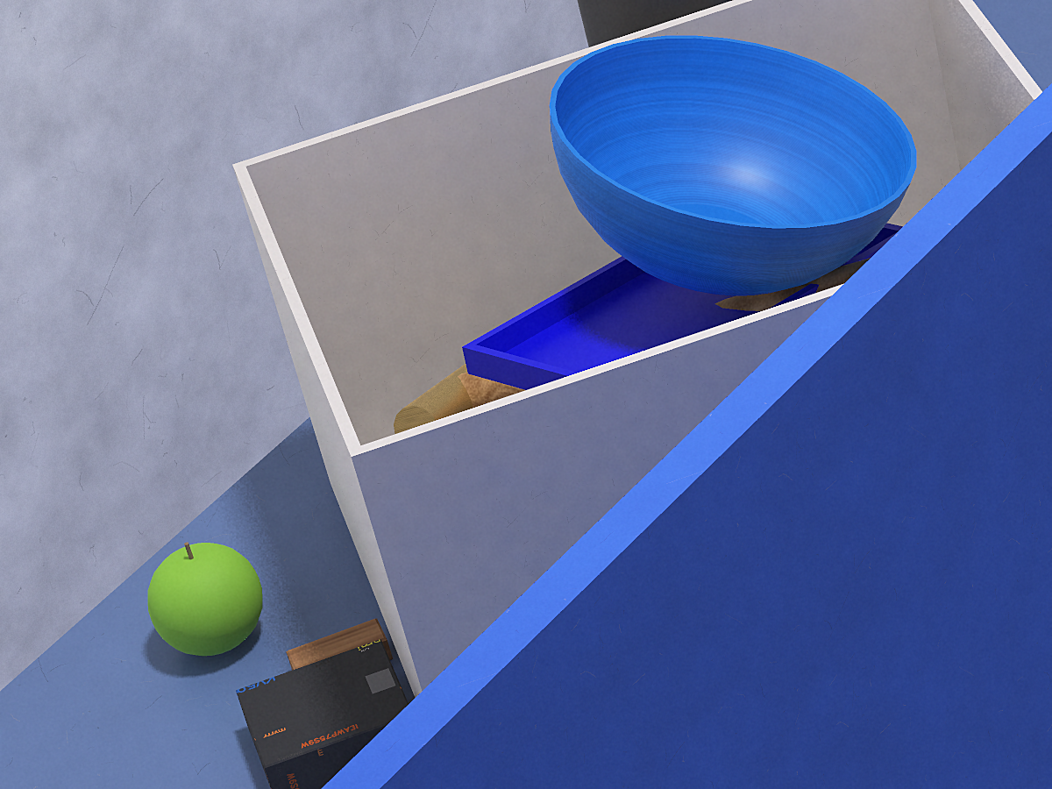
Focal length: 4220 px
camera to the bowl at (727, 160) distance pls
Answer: 7.4 feet.
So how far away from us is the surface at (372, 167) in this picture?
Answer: 7.5 feet.
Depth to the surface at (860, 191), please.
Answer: 7.3 feet.
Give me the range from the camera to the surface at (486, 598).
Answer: 6.9 feet.
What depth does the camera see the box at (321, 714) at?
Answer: 7.2 feet.
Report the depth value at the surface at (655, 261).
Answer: 7.0 feet.
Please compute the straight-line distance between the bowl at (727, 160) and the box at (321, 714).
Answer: 1.2 feet.
